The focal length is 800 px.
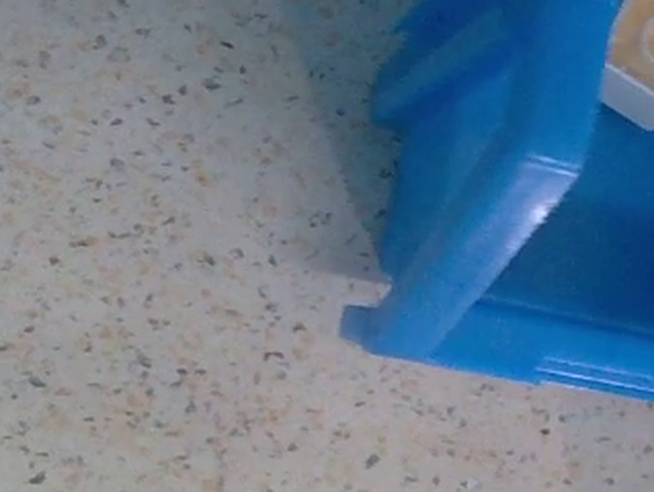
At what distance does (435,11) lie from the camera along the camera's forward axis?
189 mm

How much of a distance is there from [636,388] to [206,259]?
114mm

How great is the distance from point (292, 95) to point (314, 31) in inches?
0.73

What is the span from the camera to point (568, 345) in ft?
0.58

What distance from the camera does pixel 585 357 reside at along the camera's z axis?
17.8 cm

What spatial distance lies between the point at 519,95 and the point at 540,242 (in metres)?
0.12

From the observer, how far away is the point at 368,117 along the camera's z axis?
0.743 ft

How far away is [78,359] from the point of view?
0.686 ft

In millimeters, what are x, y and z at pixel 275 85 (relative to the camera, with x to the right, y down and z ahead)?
(-14, -43, 222)

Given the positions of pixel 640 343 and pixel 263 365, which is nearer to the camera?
pixel 640 343

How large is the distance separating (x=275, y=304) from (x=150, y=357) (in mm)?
37

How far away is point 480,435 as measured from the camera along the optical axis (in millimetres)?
231

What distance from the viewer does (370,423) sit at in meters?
0.23

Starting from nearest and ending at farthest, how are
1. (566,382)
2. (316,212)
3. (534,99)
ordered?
(534,99)
(566,382)
(316,212)

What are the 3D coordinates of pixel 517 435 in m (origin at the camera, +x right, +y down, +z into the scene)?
(0.057, 0.057, 0.234)

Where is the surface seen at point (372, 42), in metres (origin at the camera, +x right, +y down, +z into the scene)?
(0.012, -0.056, 0.227)

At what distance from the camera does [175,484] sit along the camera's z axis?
0.700ft

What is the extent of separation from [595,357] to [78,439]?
0.13 m

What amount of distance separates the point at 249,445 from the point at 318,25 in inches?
4.60

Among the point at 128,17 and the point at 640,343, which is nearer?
the point at 640,343

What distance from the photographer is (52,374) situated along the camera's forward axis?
0.21 meters

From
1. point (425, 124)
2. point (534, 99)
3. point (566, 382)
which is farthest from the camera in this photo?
point (425, 124)

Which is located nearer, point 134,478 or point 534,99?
point 534,99
